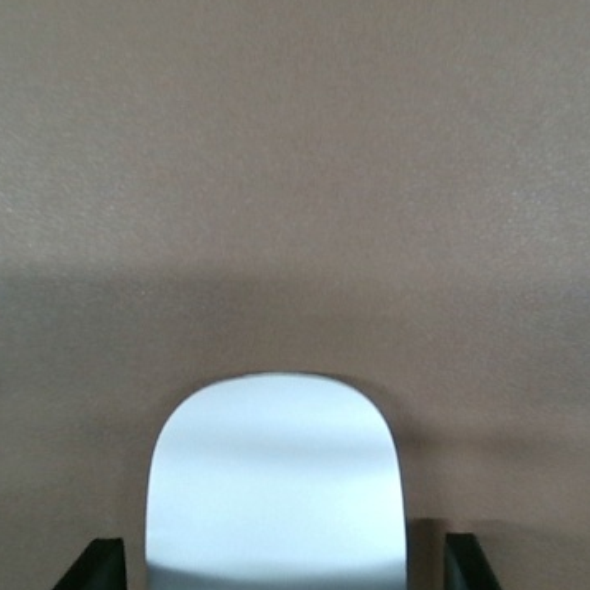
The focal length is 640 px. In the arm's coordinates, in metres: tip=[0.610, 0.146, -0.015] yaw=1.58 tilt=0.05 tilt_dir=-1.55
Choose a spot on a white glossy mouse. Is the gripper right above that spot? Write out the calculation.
White glossy mouse: at (276, 524)
Spot straight below the gripper: (286, 556)
Offset right in the image: about 0.001 m
Offset up in the image: about 0.019 m
Image right, in the arm's axes = (cos(yaw), sin(yaw)) = (cos(1.58), sin(1.58)) = (-0.009, 1.000)
Image up, in the arm's axes = (-sin(yaw), cos(yaw)) = (-1.000, -0.009)
Move = offset right * image right + offset up * image up = 0.001 * (-0.009, 1.000) + 0.019 * (-1.000, -0.009) = (-0.019, 0.001) m
Goal = tip + move = (0.610, 0.146) + (-0.019, 0.001) = (0.591, 0.147) m
Distance to move = sqrt((-0.019)^2 + 0.001^2) = 0.019 m
Lined up (within 0.02 m)? 0.019 < 0.02, so yes
